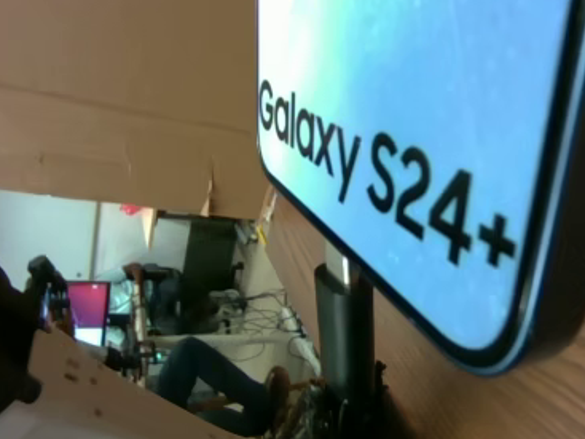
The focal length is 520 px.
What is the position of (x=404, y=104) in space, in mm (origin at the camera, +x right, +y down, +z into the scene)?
(12, -12, 52)

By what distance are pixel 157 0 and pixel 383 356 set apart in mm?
551

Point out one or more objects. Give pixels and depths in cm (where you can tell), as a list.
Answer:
- phone (431, 114): 4.8 cm
- connector (345, 321)

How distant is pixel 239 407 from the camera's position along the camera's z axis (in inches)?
62.63

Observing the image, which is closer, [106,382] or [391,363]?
[106,382]

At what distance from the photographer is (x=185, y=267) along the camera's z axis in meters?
3.562

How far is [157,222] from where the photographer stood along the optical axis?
126.12 inches

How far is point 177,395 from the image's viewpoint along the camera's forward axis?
153.9 centimetres

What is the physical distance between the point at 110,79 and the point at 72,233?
107.55 inches

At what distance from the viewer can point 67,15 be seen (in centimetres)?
70.2

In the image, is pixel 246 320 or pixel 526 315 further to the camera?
pixel 246 320

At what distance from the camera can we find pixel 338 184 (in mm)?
68

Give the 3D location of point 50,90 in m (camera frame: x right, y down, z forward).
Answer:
(-0.315, -0.170, 0.727)

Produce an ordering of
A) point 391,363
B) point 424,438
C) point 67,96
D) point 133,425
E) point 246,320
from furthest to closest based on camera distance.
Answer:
point 246,320 → point 67,96 → point 391,363 → point 424,438 → point 133,425

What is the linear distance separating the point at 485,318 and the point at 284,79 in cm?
5.5

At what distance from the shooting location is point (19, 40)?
69.9 cm

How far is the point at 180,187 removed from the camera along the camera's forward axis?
0.829 meters
